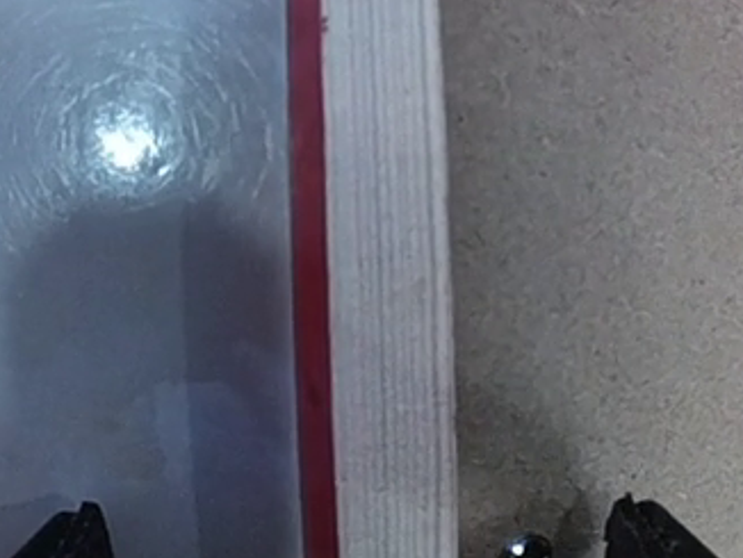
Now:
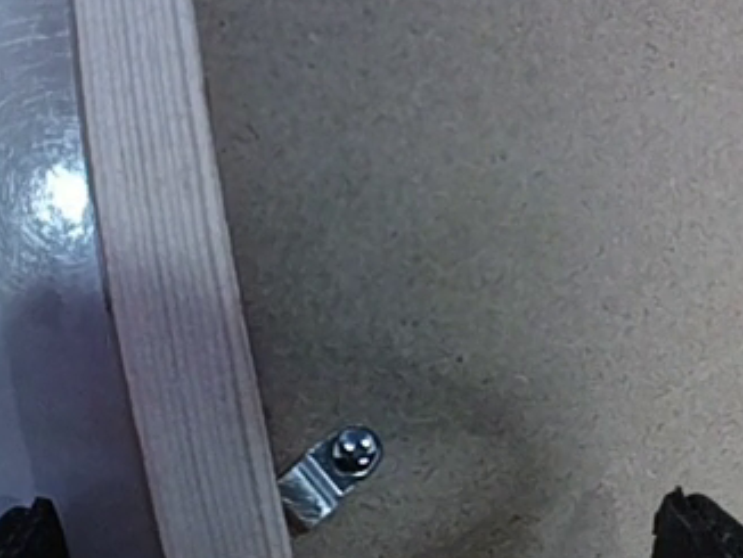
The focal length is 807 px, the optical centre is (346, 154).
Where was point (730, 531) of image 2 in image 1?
on the gripper
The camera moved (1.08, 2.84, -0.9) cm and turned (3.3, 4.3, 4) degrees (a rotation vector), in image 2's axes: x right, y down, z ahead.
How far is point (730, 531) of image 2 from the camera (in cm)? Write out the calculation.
Same point in image 1: it moves with the camera, so can't triangulate
Depth ≈ 7.8 cm
